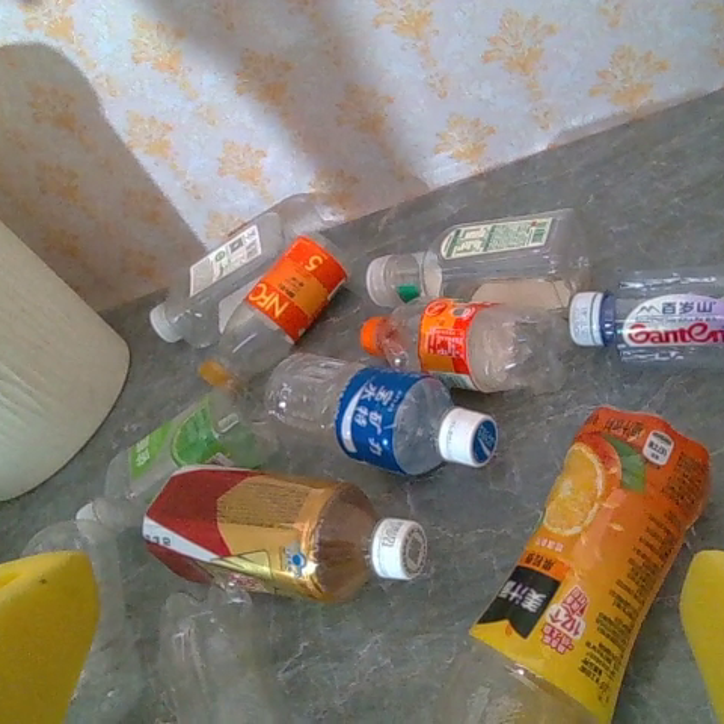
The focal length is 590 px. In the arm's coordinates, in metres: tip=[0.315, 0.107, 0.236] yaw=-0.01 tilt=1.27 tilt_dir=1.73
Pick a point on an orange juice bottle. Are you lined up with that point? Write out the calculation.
Orange juice bottle: pixel (554, 637)
Where the gripper would land if lowered vertically: below the picture
Error right in the picture ≈ -0.011 m
Error up in the picture ≈ 0.041 m
Picture right, in the arm's axes = (cos(yaw), sin(yaw)) = (cos(-0.01), sin(-0.01)) = (1.000, -0.010)
Picture up, in the arm's axes = (-sin(yaw), cos(yaw)) = (0.010, 1.000)
Move = error right * picture right + error up * picture up = -0.011 * (1.000, -0.010) + 0.041 * (0.010, 1.000) = (-0.011, 0.041) m
New position = tip + move = (0.315, 0.107) + (-0.011, 0.041) = (0.304, 0.148) m
Length of the move = sqrt((-0.011)^2 + 0.041^2) = 0.042 m
Lined up (within 0.02 m)? 0.042 >= 0.02, so no
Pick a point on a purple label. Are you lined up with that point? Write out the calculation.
Purple label: pixel (674, 320)
Where the gripper would land if lowered vertically: below the picture
Error right in the picture ≈ 0.078 m
Error up in the picture ≈ 0.185 m
Picture right, in the arm's axes = (cos(yaw), sin(yaw)) = (cos(-0.01), sin(-0.01)) = (1.000, -0.010)
Picture up, in the arm's axes = (-sin(yaw), cos(yaw)) = (0.010, 1.000)
Move = error right * picture right + error up * picture up = 0.078 * (1.000, -0.010) + 0.185 * (0.010, 1.000) = (0.080, 0.184) m
New position = tip + move = (0.315, 0.107) + (0.080, 0.184) = (0.395, 0.291) m
Length of the move = sqrt(0.080^2 + 0.184^2) = 0.201 m
Lined up (within 0.02 m)? 0.201 >= 0.02, so no
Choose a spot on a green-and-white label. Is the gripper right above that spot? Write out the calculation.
Green-and-white label: pixel (474, 240)
Where the gripper would land if lowered vertically: below the picture
Error right in the picture ≈ -0.014 m
Error up in the picture ≈ 0.298 m
Picture right, in the arm's axes = (cos(yaw), sin(yaw)) = (cos(-0.01), sin(-0.01)) = (1.000, -0.010)
Picture up, in the arm's axes = (-sin(yaw), cos(yaw)) = (0.010, 1.000)
Move = error right * picture right + error up * picture up = -0.014 * (1.000, -0.010) + 0.298 * (0.010, 1.000) = (-0.011, 0.298) m
New position = tip + move = (0.315, 0.107) + (-0.011, 0.298) = (0.304, 0.405) m
Length of the move = sqrt((-0.011)^2 + 0.298^2) = 0.298 m
Lined up (within 0.02 m)? 0.298 >= 0.02, so no
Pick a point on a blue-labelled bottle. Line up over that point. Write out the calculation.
Blue-labelled bottle: pixel (392, 421)
Where the gripper would land if lowered vertically: below the picture
Error right in the picture ≈ -0.079 m
Error up in the picture ≈ 0.167 m
Picture right, in the arm's axes = (cos(yaw), sin(yaw)) = (cos(-0.01), sin(-0.01)) = (1.000, -0.010)
Picture up, in the arm's axes = (-sin(yaw), cos(yaw)) = (0.010, 1.000)
Move = error right * picture right + error up * picture up = -0.079 * (1.000, -0.010) + 0.167 * (0.010, 1.000) = (-0.077, 0.168) m
New position = tip + move = (0.315, 0.107) + (-0.077, 0.168) = (0.238, 0.275) m
Length of the move = sqrt((-0.077)^2 + 0.168^2) = 0.185 m
Lined up to begin with (within 0.02 m)? 0.185 >= 0.02, so no
